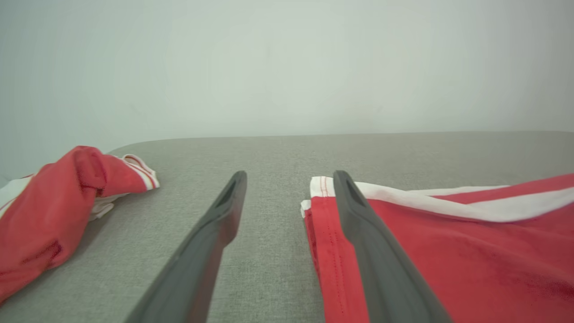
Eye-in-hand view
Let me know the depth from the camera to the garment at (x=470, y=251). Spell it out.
seventeen centimetres
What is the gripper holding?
The gripper isn't holding anything; its fingers are apart with nothing between them.
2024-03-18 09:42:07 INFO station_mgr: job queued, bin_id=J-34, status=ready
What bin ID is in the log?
The bin ID in the log is J-34.
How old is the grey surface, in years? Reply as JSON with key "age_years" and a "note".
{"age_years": null, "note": "can't tell from the photo"}
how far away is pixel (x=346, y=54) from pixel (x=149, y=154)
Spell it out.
forty-five centimetres
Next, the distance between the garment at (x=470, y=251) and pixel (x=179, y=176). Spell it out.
thirty-four centimetres
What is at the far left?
Crumpled red cloth with white stripes
